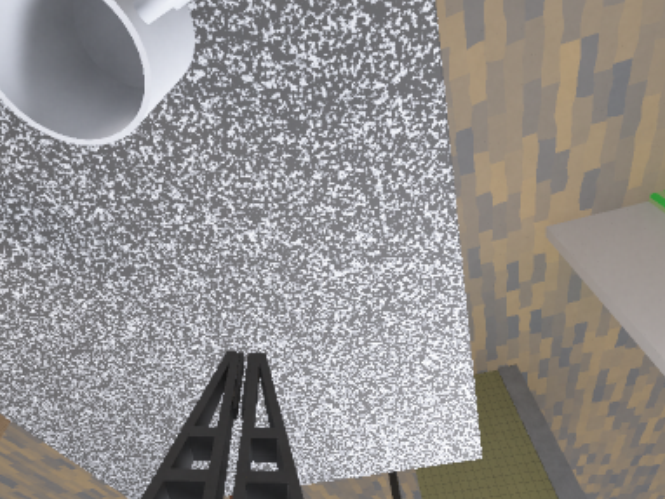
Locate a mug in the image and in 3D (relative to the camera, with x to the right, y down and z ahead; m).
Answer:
(82,40), at (-0.157, -0.131, 0.233)

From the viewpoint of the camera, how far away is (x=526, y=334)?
1931 millimetres

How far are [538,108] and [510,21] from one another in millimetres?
284

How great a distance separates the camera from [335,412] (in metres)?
0.52

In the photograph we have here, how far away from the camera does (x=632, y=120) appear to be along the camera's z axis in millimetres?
1305

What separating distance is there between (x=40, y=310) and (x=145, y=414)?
208 millimetres

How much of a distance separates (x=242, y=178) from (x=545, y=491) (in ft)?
6.34

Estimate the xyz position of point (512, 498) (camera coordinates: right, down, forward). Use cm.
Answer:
(72.6, 101.6, 165.8)

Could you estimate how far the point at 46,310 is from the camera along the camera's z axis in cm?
37.5

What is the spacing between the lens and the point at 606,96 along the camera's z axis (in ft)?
4.10

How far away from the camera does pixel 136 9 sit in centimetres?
16.3

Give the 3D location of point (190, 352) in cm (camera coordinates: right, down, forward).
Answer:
(-16.1, 11.6, 42.9)

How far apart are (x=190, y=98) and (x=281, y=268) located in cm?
16.6

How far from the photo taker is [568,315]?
1864mm

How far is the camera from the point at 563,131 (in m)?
1.31
